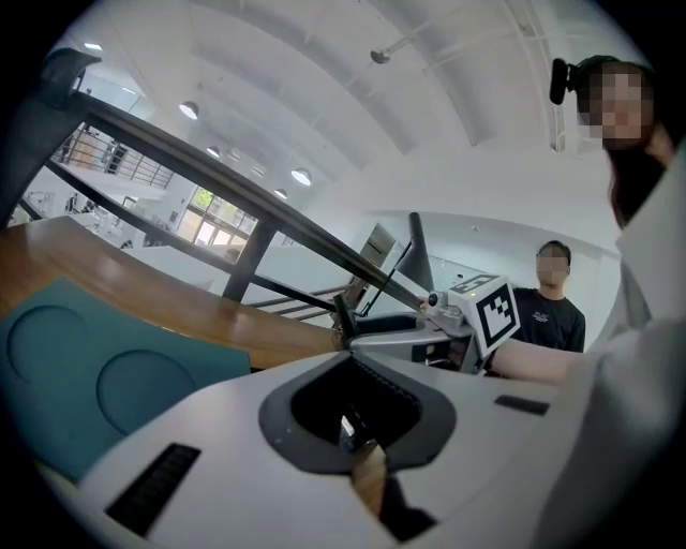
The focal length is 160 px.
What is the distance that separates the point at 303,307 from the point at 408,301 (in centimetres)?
179.4

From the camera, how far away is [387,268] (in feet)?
13.568

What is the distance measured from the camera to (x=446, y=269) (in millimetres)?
3287

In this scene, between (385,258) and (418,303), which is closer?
(418,303)

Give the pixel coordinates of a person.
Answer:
(552, 300)

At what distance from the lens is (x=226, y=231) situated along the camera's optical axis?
4079 mm

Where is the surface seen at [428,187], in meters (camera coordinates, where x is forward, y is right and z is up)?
(2.081, 1.215, 1.295)

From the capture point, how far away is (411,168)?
249.7cm

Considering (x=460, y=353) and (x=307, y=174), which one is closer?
(x=460, y=353)

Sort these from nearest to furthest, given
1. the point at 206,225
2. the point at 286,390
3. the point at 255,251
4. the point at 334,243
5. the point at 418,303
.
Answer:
the point at 286,390 < the point at 255,251 < the point at 334,243 < the point at 418,303 < the point at 206,225

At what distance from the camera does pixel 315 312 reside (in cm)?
247.0

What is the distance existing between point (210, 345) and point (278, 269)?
2050mm

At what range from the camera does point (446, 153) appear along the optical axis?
2.019 meters

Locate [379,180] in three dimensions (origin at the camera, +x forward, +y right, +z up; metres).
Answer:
(3.050, 0.702, 1.947)

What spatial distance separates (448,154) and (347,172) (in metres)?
2.791

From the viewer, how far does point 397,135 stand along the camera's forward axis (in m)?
2.522

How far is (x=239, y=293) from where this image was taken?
1.421ft

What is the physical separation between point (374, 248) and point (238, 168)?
4.910 metres
